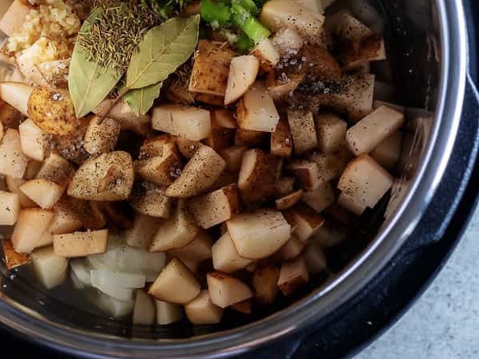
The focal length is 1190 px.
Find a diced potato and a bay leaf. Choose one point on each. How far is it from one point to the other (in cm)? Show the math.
Diced potato: at (103, 178), depth ~ 46.4 cm
Bay leaf: at (89, 75), depth ~ 47.1 cm
Offset in the image plane ~ 4.0 cm
Depth offset = 47.1 - 46.4 = 0.7 cm
Distance = sqrt(offset in the image plane**2 + depth offset**2) = sqrt(4.0**2 + 0.7**2) = 4.1 cm
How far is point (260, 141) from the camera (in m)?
0.470
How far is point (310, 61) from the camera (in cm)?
46.6
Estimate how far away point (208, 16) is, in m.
0.475
